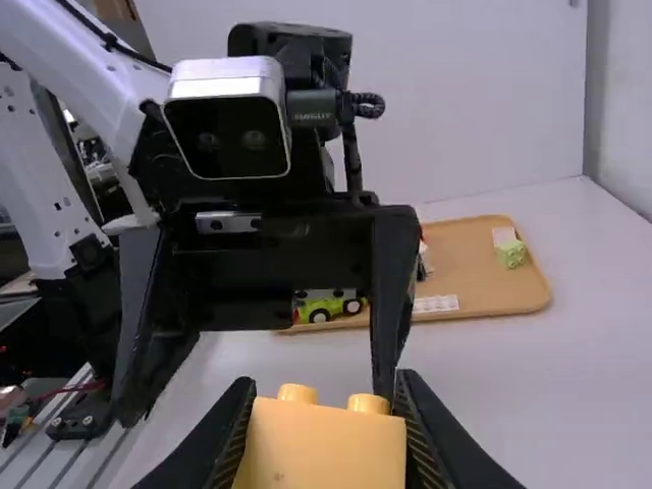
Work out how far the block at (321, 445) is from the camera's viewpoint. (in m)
approximately 0.078 m
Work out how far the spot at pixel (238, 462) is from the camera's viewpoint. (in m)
approximately 0.076 m
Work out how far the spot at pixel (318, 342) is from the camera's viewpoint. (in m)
approximately 0.518 m
